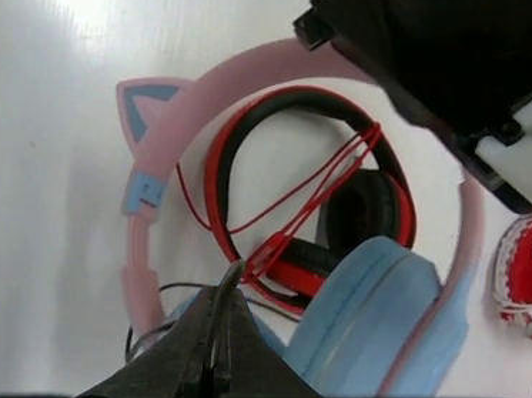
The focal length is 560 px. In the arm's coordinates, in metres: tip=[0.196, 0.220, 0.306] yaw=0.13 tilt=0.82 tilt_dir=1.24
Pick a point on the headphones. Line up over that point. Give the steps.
Headphones: at (382, 328)
Spot straight below the gripper: (67, 197)
Offset right in the image ≈ 0.077 m
Offset up in the image ≈ -0.027 m
Image right, in the arm's axes = (cos(yaw), sin(yaw)) = (cos(0.13), sin(0.13)) = (0.992, 0.130)
Image up, in the arm's axes = (-sin(yaw), cos(yaw)) = (-0.130, 0.992)
Move = offset right × image right + offset up × image up = 0.077 × (0.992, 0.130) + (-0.027) × (-0.130, 0.992) = (0.080, -0.017) m
Target = tip + move = (0.196, 0.220) + (0.080, -0.017) = (0.276, 0.203) m
Length of the move = √(0.080² + (-0.017)²) = 0.082 m
Lined up before moving (within 0.02 m)? 0.082 ≥ 0.02, so no
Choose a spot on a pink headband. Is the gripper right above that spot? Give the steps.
Pink headband: at (278, 62)
Spot straight below the gripper: (67, 197)
Offset right in the image ≈ 0.085 m
Offset up in the image ≈ 0.082 m
Image right, in the arm's axes = (cos(yaw), sin(yaw)) = (cos(0.13), sin(0.13)) = (0.992, 0.130)
Image up, in the arm's axes = (-sin(yaw), cos(yaw)) = (-0.130, 0.992)
Move = offset right × image right + offset up × image up = 0.085 × (0.992, 0.130) + 0.082 × (-0.130, 0.992) = (0.074, 0.092) m
Target = tip + move = (0.196, 0.220) + (0.074, 0.092) = (0.270, 0.312) m
Length of the move = √(0.074² + 0.092²) = 0.118 m
Lined up (within 0.02 m)? 0.118 ≥ 0.02, so no
